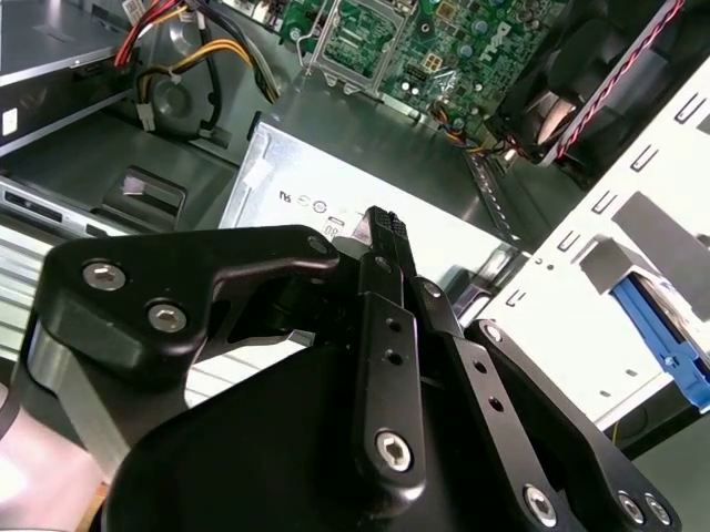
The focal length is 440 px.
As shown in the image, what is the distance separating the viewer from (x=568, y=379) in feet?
1.609

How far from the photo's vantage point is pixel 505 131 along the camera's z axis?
0.757 ft

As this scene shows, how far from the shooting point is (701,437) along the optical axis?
1632 millimetres

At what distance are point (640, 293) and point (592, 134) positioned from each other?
0.213 m

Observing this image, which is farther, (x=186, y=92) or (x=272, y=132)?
(x=186, y=92)

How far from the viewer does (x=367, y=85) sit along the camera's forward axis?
29.1 centimetres

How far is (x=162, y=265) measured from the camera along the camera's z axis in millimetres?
81

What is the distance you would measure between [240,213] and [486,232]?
12.1 centimetres

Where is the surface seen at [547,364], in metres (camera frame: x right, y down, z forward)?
(0.212, 0.110, 0.478)

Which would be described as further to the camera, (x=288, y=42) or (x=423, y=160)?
(x=288, y=42)

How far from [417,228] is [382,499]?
167 millimetres

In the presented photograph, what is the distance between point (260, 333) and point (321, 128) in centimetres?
13.9

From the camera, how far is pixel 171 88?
328 millimetres

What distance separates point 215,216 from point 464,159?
0.174m

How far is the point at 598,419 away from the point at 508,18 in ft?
1.526

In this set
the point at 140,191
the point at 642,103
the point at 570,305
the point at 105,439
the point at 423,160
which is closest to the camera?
the point at 105,439

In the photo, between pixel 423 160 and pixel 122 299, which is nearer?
pixel 122 299

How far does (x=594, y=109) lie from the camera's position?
0.557 feet

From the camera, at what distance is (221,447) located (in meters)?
0.061

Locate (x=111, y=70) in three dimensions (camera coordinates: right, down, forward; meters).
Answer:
(-0.156, -0.125, 0.280)

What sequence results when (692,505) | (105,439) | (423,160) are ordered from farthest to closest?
1. (692,505)
2. (423,160)
3. (105,439)

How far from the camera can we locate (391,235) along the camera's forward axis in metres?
0.149

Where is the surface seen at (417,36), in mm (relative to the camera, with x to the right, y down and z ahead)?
(43, -152, 290)
